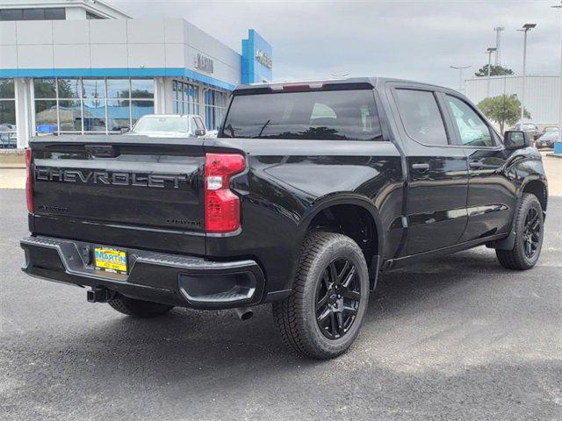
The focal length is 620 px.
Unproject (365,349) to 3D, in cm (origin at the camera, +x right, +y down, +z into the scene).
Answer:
(60, 98, 438)

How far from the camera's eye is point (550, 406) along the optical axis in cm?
346

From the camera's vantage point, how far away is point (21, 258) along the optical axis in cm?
736

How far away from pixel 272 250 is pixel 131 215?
88 cm

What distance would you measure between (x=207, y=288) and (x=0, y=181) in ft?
51.9

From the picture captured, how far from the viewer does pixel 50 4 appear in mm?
51156

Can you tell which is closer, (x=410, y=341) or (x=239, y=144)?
(x=239, y=144)

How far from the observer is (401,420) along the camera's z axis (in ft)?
10.8

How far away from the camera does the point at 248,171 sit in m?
3.57

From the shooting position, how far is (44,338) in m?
4.62

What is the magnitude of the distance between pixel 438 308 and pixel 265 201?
8.00 feet

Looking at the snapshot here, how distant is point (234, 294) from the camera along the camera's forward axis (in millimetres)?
3572

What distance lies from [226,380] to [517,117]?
217 feet

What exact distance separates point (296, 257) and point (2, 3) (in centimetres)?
5520

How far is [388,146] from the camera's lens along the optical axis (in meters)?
4.64

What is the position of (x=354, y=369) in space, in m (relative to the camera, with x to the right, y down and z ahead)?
(0.47, 1.03, 4.01)

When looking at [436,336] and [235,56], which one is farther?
[235,56]

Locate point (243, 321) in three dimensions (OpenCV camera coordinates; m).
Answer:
(-0.30, 0.90, 5.07)

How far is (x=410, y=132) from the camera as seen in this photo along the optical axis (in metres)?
4.98

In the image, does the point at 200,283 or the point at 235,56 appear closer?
the point at 200,283

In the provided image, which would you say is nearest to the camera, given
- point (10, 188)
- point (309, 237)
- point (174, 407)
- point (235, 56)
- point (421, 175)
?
point (174, 407)

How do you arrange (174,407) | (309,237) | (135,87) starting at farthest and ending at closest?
(135,87) > (309,237) > (174,407)

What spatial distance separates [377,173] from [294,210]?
3.00ft
